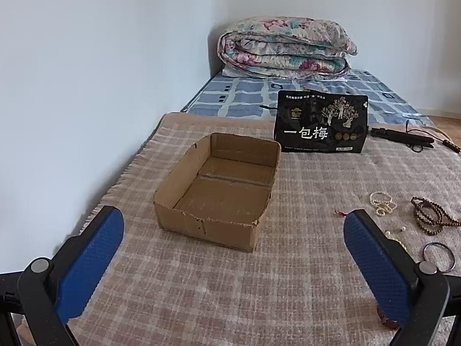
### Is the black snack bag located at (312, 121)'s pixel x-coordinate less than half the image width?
no

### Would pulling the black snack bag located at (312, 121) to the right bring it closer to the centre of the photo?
no

